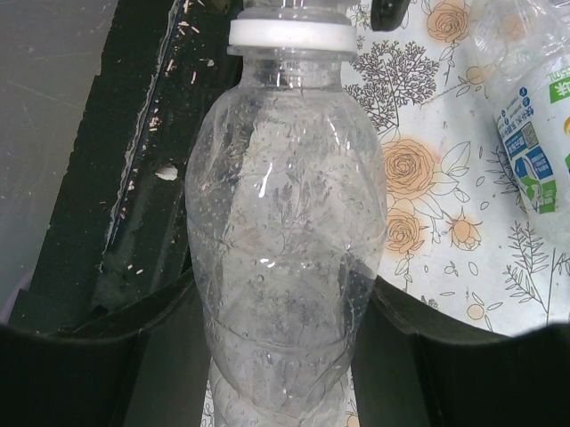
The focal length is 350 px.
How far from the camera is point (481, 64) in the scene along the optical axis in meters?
0.23

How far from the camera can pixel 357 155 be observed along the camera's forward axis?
0.08 meters

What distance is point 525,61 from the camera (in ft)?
0.72

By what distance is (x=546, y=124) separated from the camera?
0.541 ft

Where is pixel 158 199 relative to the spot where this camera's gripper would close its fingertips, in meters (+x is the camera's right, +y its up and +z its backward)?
(-0.092, 0.032, -0.110)

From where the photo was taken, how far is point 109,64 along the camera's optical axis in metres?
0.28

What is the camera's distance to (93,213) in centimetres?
26.3

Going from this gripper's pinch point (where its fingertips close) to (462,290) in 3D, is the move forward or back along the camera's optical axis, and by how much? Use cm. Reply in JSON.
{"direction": "forward", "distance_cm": 6.1}

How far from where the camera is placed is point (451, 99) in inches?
8.93

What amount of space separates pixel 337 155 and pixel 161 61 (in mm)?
245

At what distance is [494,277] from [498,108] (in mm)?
99

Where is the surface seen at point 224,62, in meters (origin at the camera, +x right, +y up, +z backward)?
(-0.046, 0.119, -0.267)

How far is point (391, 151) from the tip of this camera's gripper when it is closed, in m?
0.12

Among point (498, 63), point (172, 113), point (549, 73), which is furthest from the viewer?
point (172, 113)

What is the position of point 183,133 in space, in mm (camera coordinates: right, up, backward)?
(-77, 63, -264)

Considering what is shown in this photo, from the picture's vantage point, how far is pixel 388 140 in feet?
0.76

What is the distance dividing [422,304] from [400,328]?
0.068 feet

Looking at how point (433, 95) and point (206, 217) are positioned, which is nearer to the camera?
point (206, 217)

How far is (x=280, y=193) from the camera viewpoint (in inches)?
3.13

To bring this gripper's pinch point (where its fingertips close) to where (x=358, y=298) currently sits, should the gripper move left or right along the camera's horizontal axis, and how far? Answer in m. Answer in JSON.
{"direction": "right", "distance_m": 0.020}

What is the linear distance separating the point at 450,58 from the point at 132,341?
0.828 feet

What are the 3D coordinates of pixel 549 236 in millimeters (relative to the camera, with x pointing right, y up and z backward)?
(138, -10, -180)

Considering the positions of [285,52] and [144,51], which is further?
[144,51]

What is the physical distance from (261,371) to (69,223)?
0.24m

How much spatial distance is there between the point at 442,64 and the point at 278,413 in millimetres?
233

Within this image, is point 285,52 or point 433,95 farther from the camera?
point 433,95

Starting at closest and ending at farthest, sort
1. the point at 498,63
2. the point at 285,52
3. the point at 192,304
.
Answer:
the point at 285,52, the point at 192,304, the point at 498,63
